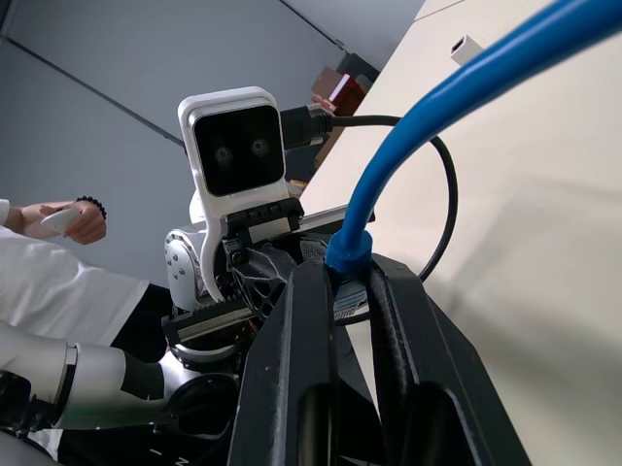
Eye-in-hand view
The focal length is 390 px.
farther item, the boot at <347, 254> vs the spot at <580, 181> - The spot at <580, 181>
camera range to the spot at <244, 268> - 16.8 centimeters
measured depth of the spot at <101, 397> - 28.4 centimeters
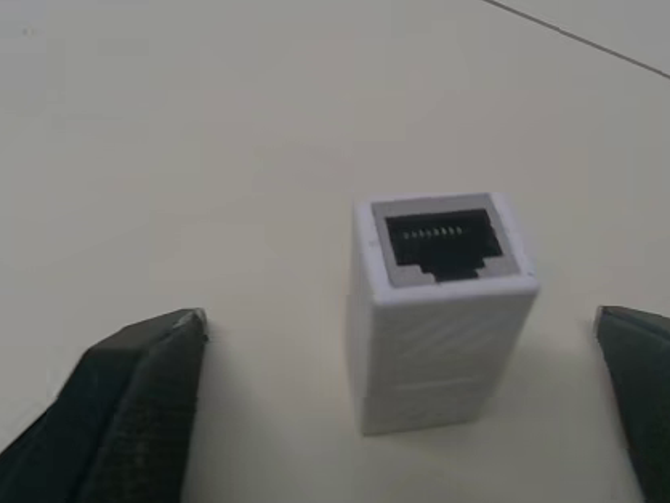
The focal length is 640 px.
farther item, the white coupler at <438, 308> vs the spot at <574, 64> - The spot at <574, 64>
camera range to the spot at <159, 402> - 7.6 centimeters
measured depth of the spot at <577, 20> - 16.2 centimeters
